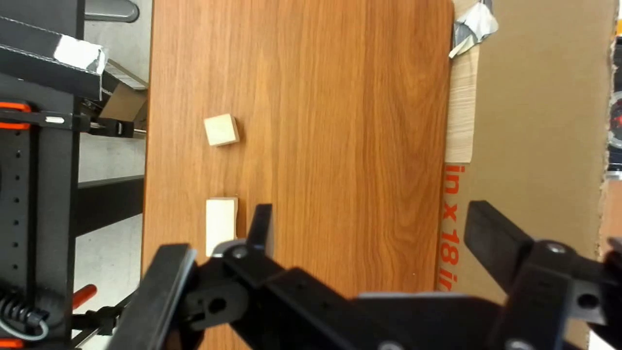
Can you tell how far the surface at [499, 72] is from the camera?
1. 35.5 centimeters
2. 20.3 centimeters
1. 35.5 centimeters

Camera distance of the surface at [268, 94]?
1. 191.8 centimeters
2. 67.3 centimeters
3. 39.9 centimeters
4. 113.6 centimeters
3. 39.9 centimeters

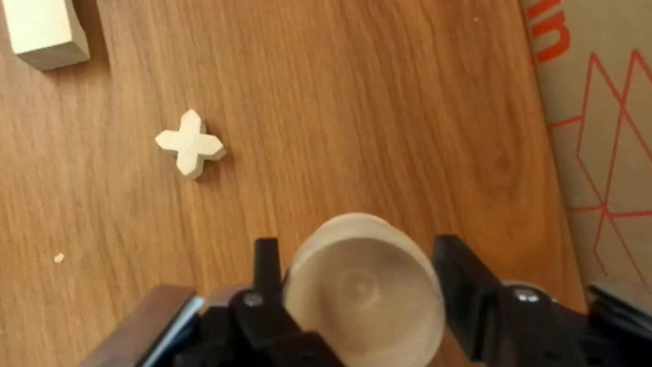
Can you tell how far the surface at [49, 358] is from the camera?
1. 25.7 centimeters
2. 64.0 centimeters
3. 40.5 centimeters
1. 25.7 centimeters

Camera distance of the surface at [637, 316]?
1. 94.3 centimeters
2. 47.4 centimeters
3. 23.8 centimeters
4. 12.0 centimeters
4. 12.0 centimeters

